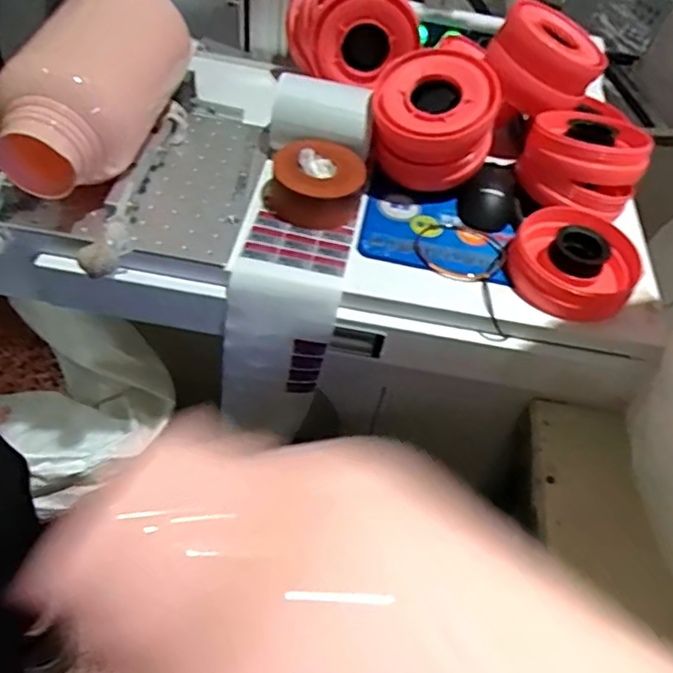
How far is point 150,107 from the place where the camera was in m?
0.605

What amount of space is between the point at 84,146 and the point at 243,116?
0.756 feet

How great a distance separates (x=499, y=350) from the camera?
0.616 meters

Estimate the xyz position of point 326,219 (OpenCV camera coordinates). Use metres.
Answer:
(-0.010, -0.121, 0.638)

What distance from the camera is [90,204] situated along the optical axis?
58.7cm

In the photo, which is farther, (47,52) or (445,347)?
(445,347)

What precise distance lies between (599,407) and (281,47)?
0.582 meters

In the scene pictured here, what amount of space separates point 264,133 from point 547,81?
33.2cm

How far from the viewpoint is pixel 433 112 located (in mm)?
631

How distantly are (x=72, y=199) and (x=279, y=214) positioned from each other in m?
0.197

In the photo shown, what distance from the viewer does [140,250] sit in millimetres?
582

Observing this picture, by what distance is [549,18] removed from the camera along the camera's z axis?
695 mm

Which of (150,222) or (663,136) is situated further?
(663,136)

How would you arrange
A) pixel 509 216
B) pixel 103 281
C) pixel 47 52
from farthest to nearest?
pixel 509 216
pixel 103 281
pixel 47 52

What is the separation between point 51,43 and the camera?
50.0cm

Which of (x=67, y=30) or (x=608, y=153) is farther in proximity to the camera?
(x=608, y=153)

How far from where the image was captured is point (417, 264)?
621 mm

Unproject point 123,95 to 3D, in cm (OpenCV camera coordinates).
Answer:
(-19.5, -22.1, 57.1)

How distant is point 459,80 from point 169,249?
1.127 feet

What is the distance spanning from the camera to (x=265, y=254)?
592 mm

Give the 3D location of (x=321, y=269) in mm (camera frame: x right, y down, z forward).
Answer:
(-15, -65, 598)

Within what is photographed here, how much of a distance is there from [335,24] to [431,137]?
17.5 cm

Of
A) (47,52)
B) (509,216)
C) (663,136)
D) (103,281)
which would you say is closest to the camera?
(47,52)
